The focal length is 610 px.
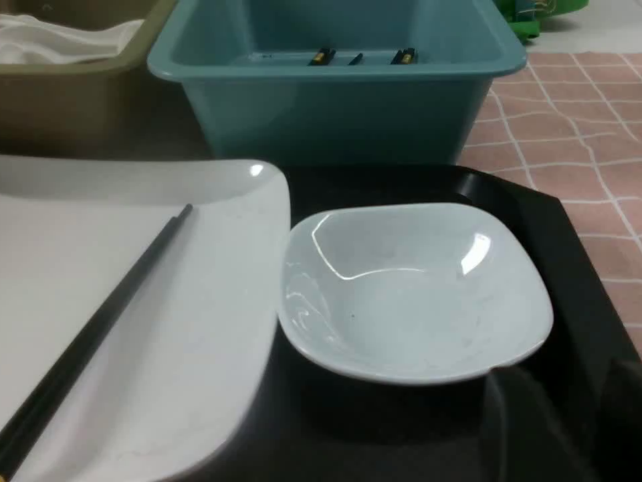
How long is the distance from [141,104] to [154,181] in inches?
2.94

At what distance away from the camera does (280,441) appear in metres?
0.27

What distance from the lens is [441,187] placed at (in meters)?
0.43

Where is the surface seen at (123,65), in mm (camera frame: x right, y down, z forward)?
(-122, -109, 385)

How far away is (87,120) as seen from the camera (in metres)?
0.41

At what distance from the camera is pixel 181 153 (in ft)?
1.58

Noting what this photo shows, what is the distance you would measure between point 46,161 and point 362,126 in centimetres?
21.5

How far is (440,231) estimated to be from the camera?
373 mm

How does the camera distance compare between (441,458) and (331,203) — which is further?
(331,203)

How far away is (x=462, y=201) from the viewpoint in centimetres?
42.5

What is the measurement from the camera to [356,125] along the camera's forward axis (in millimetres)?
415

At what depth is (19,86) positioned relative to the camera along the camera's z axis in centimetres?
38.7

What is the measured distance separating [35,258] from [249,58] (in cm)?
34.2

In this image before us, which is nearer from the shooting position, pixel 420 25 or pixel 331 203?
pixel 331 203

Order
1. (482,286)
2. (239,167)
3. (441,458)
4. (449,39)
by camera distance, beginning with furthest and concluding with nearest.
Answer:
1. (449,39)
2. (239,167)
3. (482,286)
4. (441,458)

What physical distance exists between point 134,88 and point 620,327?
0.34 m

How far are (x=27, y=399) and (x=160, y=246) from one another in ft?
0.41

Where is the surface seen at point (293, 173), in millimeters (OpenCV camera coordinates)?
(-20, -49, 445)

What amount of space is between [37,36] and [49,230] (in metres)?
0.30

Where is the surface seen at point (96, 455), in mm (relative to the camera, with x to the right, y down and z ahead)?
(-96, 92, 265)

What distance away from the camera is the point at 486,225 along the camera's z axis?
1.192 ft

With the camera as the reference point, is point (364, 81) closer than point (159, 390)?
No

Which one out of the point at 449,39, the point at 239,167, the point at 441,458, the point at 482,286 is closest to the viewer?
the point at 441,458
